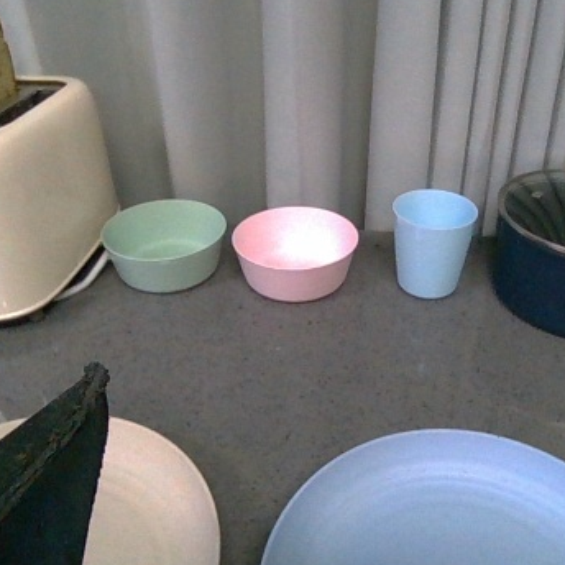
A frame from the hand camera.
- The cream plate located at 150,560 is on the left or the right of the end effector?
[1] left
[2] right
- 1
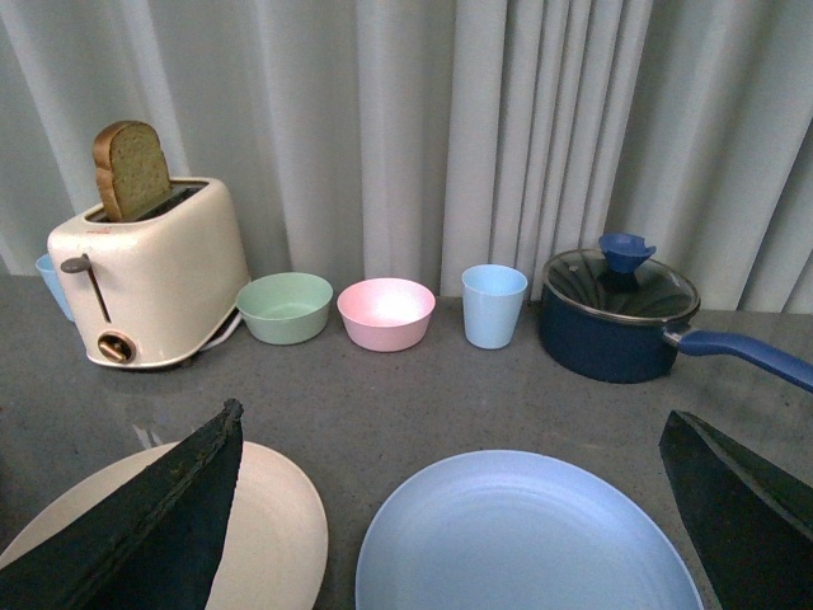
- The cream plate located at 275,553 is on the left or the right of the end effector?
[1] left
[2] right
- 1
